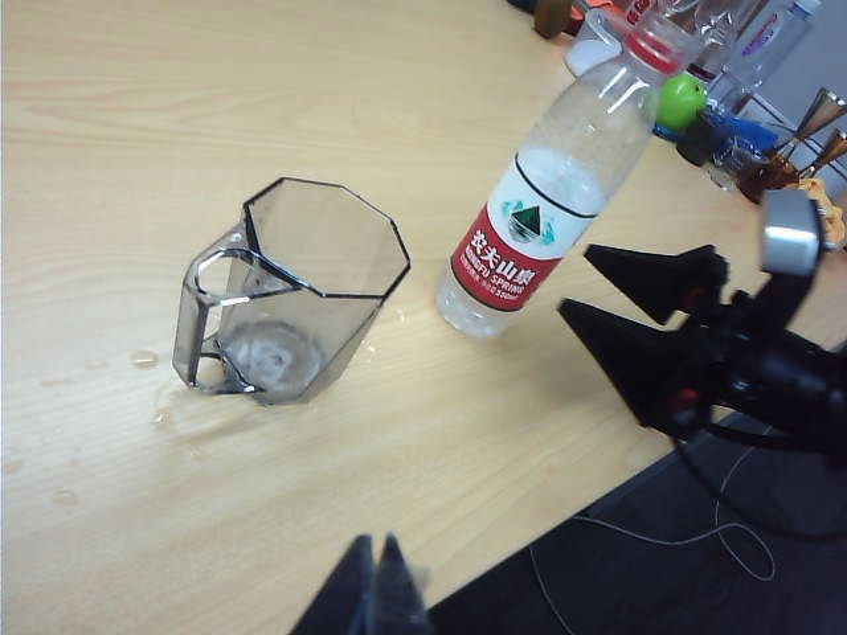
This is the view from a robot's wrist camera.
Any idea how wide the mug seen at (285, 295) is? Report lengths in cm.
8.8cm
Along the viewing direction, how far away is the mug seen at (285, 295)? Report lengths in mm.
259mm
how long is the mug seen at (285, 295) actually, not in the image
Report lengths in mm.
129mm
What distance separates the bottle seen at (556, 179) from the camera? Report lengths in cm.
33.1cm
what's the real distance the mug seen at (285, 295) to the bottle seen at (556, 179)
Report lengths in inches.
6.5in
